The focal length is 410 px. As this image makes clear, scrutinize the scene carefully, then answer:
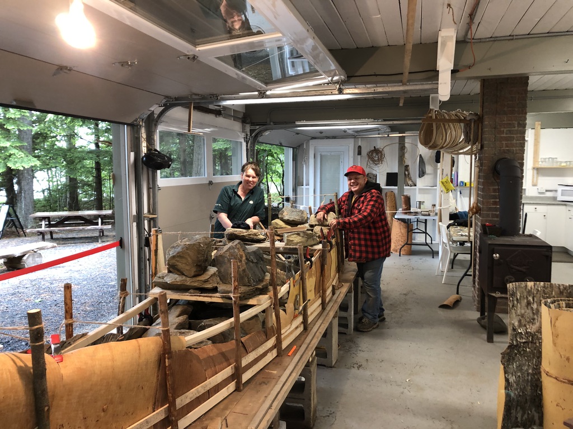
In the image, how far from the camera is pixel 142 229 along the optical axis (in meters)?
4.91

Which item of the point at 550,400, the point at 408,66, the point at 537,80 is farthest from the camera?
the point at 537,80

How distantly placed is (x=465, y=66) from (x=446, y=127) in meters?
0.92

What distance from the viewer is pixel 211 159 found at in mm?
6508

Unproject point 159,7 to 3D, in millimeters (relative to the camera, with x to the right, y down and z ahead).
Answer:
(-682, -1110, 2184)

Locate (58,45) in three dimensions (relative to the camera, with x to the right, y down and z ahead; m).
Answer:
(-1.47, -1.09, 2.62)

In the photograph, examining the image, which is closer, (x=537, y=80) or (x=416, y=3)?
(x=416, y=3)

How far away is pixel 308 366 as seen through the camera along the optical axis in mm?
2916

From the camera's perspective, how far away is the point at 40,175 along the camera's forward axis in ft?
16.6

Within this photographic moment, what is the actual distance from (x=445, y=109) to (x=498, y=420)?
6.01 meters

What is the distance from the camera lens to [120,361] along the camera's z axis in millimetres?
1558

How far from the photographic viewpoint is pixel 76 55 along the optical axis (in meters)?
2.82

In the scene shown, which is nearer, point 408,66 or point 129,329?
point 129,329

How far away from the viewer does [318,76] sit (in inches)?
155

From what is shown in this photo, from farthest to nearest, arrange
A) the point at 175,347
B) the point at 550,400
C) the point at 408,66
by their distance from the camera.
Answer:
the point at 408,66 → the point at 550,400 → the point at 175,347

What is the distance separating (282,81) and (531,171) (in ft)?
25.2

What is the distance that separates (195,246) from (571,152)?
947cm

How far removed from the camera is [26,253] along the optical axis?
175 inches

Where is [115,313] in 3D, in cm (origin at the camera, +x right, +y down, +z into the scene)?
(-246, 142, 588)

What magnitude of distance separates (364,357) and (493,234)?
2.05m

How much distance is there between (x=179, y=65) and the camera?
326 cm

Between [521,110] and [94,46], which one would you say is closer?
[94,46]

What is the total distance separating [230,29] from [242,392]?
6.87ft
